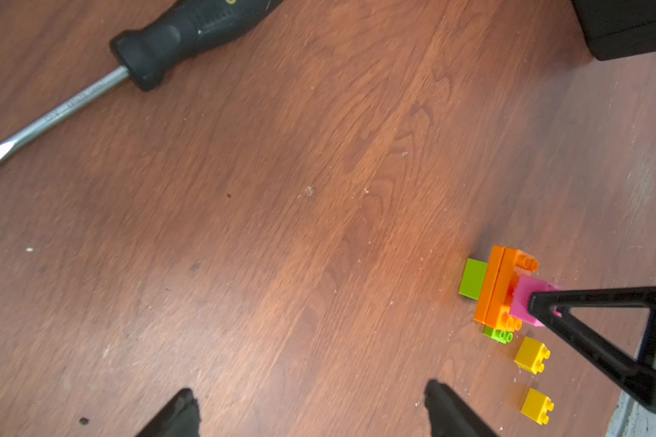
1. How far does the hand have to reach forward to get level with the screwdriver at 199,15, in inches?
Approx. 4 in
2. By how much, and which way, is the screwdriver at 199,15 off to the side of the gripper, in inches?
Left: 2 in
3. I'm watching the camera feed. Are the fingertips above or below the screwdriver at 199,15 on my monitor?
Below
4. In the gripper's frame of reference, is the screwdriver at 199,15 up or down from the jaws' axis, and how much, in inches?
Up: 4 in
